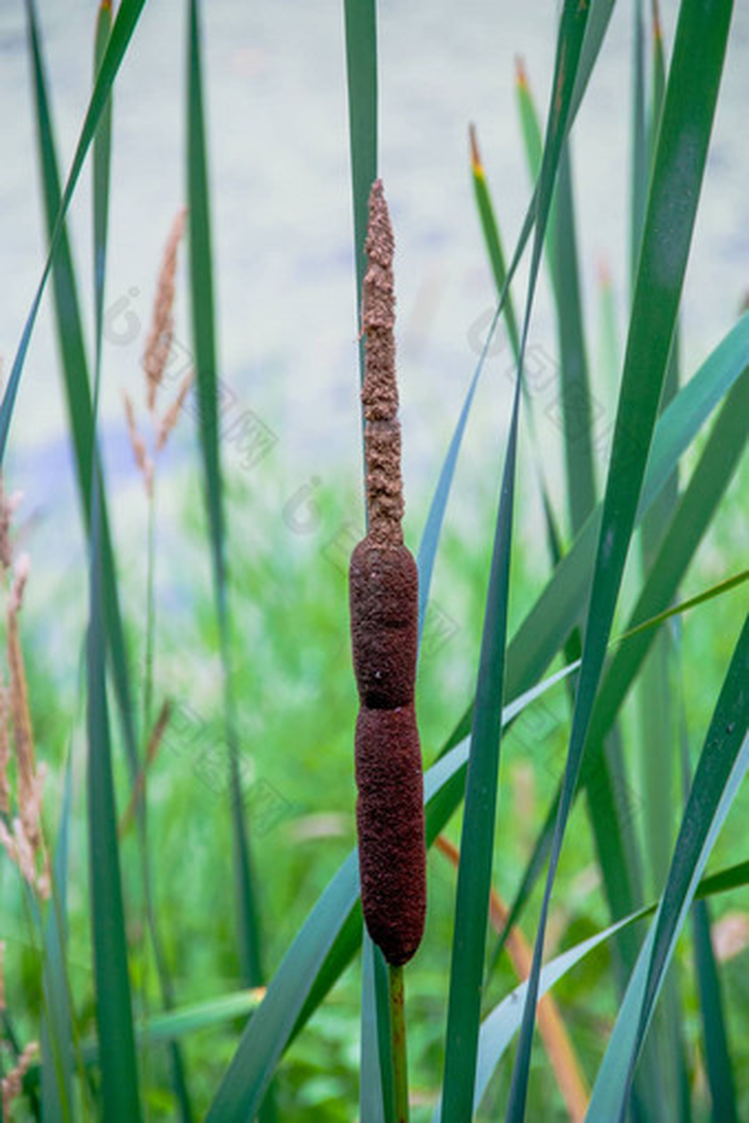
- gripper opening for the dried grass stalk at x=161, y=315: 1.0 centimetres.
- the dried grass stalk at x=161, y=315 camera depth: 83.5 centimetres.
- dist the thin green stem at x=150, y=613 to the long blade of grass at x=565, y=313: 25.4 centimetres.
- camera-to-long blade of grass at x=565, y=313 distance: 83.7 centimetres.
